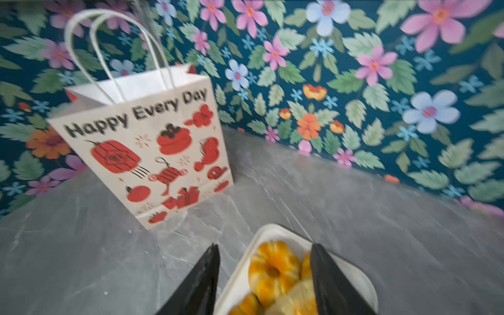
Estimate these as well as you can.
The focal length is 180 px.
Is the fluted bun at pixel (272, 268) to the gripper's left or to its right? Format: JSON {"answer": "right"}
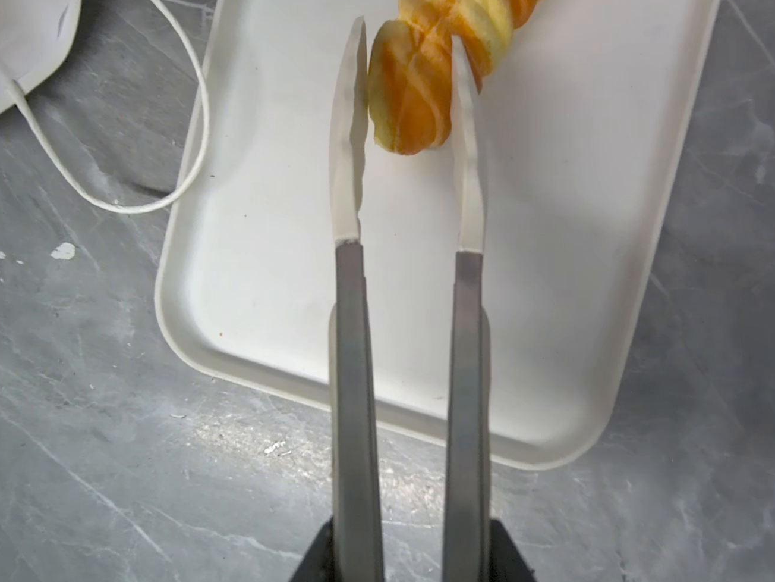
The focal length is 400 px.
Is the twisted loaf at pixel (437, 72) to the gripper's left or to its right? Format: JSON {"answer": "right"}
